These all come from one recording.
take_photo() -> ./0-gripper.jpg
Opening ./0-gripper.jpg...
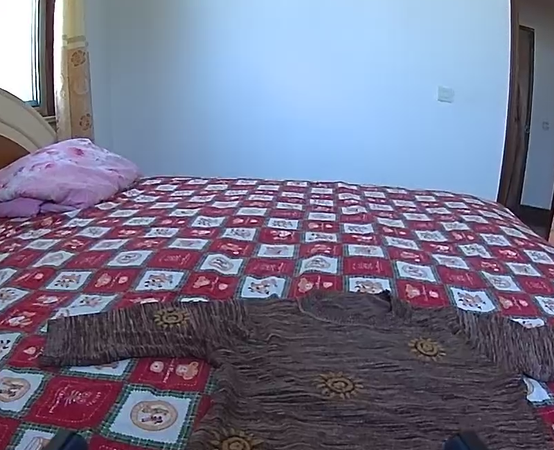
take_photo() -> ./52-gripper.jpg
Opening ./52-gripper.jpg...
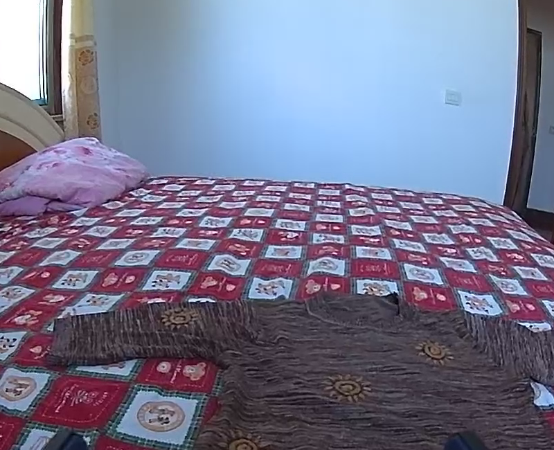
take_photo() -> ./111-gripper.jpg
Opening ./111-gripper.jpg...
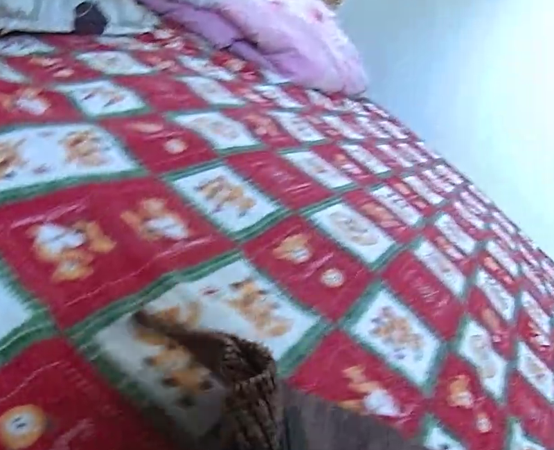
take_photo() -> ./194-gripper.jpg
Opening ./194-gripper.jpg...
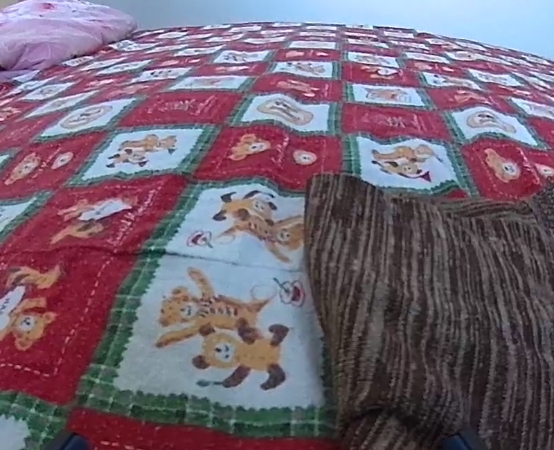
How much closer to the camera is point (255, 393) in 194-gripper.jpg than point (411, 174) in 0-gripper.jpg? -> 92.0 inches
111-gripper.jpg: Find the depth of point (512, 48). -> 65.8 inches
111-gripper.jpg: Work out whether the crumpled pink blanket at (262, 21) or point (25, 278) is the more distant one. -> the crumpled pink blanket at (262, 21)
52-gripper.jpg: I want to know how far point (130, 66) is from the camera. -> 93.6 inches
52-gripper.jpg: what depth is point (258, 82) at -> 93.8 inches
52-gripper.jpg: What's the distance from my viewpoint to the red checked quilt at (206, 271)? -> 30.6 inches
